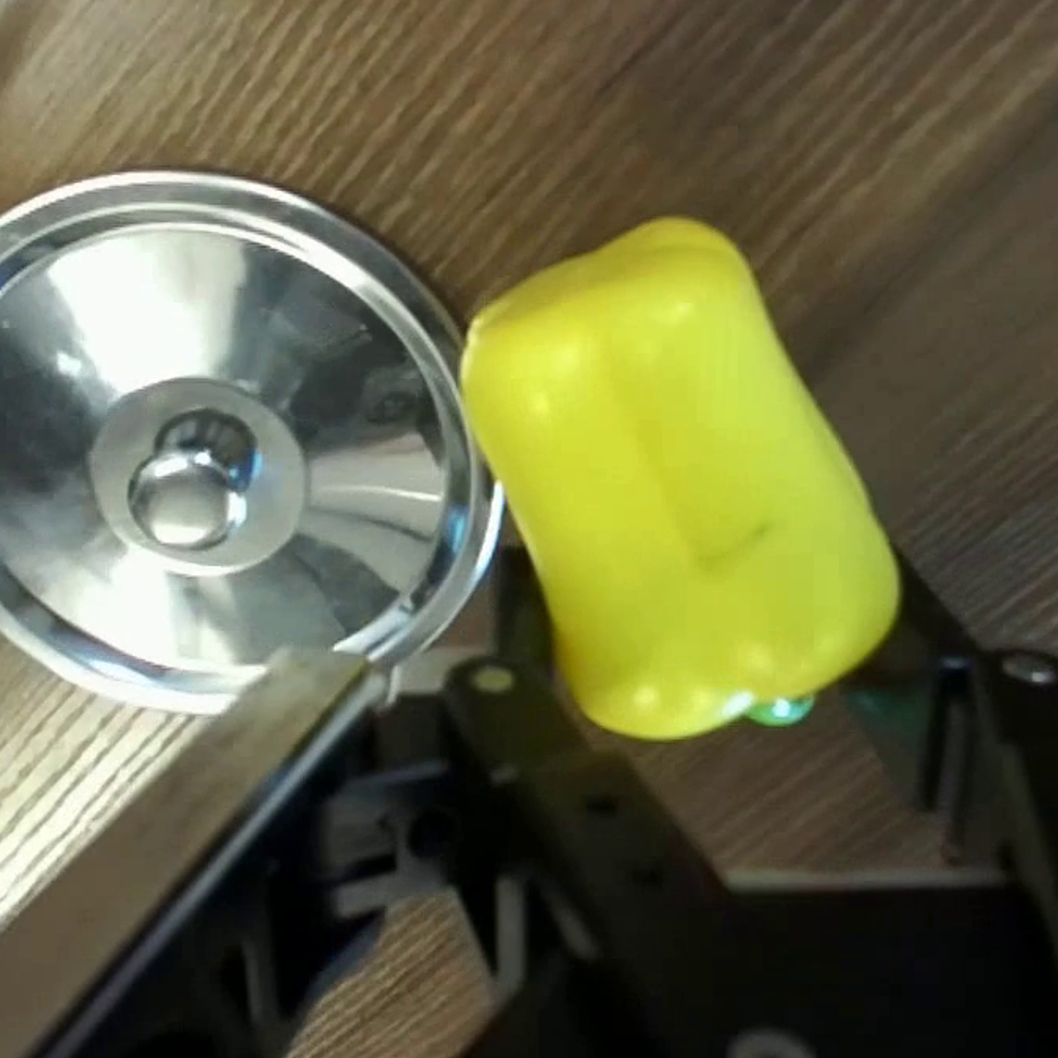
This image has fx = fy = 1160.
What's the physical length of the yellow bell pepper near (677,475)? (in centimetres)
6.7 cm
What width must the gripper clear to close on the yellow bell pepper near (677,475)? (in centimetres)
4.3 cm
